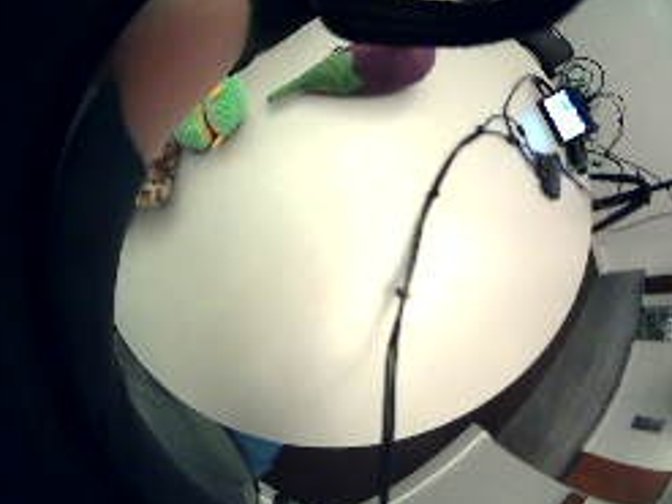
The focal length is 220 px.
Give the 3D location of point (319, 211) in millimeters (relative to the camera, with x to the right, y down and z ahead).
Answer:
(-17, -40, 223)

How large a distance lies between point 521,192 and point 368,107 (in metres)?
0.267

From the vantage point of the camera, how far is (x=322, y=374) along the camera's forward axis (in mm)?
208

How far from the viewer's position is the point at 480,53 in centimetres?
29.5

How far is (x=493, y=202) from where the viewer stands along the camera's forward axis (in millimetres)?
245

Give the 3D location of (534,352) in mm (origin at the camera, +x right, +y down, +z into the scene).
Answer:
(282, 165, 218)

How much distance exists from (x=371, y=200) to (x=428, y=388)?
0.725ft

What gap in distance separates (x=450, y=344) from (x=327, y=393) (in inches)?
5.74

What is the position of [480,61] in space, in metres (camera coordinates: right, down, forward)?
(0.280, -0.427, 0.290)

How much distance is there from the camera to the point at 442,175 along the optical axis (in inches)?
8.91

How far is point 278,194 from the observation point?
0.223 m

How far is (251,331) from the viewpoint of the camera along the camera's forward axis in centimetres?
20.9

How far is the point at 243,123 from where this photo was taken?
9.08 inches

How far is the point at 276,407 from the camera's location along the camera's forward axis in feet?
0.657

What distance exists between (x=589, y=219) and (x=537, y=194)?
0.774 feet

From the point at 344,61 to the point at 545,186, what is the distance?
382mm

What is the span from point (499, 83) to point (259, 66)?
465 millimetres

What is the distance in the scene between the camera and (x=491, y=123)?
0.881 feet
